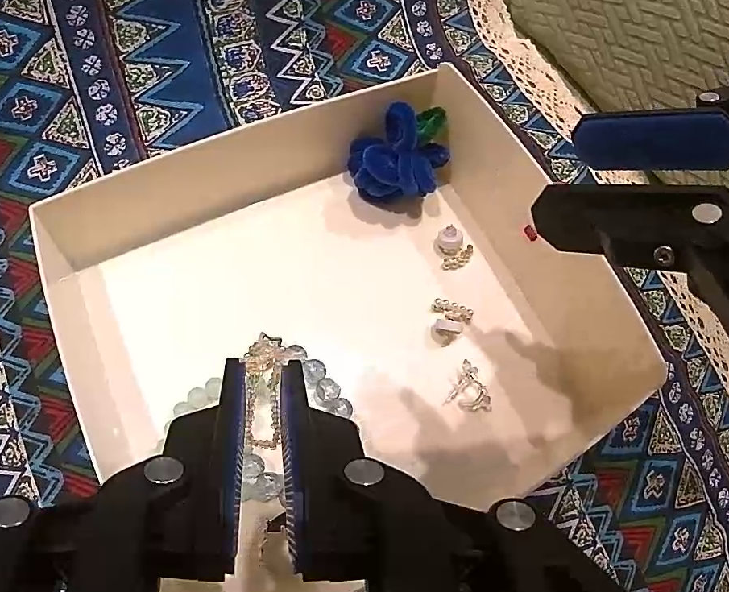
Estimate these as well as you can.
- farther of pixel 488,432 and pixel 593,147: Pixel 488,432
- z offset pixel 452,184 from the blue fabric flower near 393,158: 1.4 inches
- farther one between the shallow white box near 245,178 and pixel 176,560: The shallow white box near 245,178
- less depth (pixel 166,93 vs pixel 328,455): Pixel 328,455
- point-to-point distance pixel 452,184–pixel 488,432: 5.0 inches
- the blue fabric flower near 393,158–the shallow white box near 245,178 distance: 2.7 inches
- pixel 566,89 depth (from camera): 12.0 inches
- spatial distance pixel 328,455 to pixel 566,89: 12.3 inches
